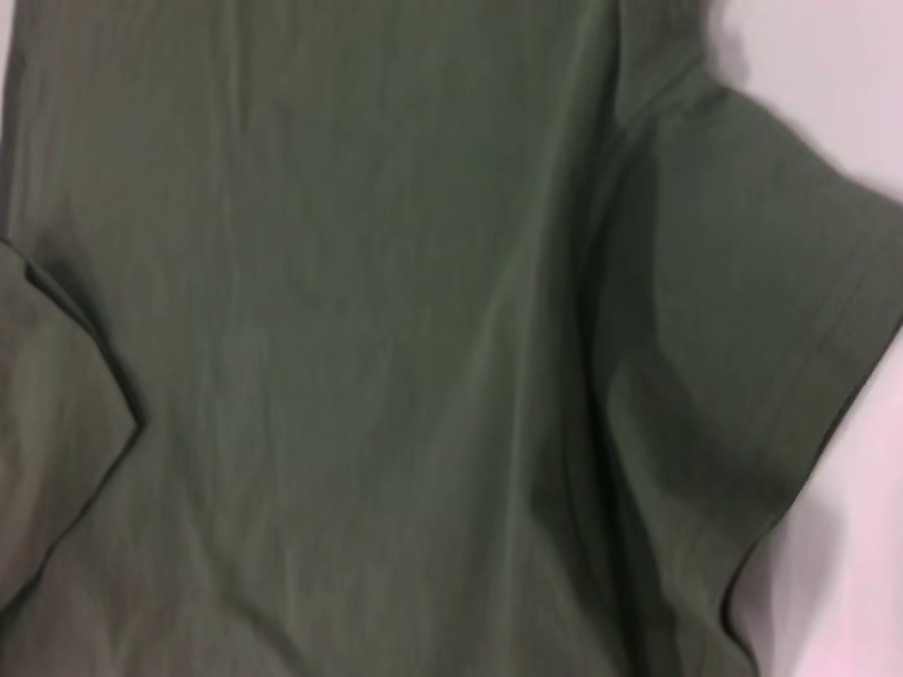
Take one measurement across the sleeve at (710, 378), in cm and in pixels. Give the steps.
True span ≈ 7.9 cm
Edge pixels: (584, 326), (831, 429)
Span in pixels = sqrt((831 - 584)^2 + (429 - 326)^2) = 268 px
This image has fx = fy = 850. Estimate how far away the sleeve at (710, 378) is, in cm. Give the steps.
Depth = focal length * true span / span in pixels = 850 * 7.9 / 268 = 25.1 cm
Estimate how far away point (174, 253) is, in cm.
42.9
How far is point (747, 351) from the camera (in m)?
0.24
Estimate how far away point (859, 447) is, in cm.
21.9
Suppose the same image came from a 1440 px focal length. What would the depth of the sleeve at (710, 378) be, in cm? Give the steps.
Depth = focal length * true span / span in pixels = 1440 * 7.9 / 268 = 42.4 cm
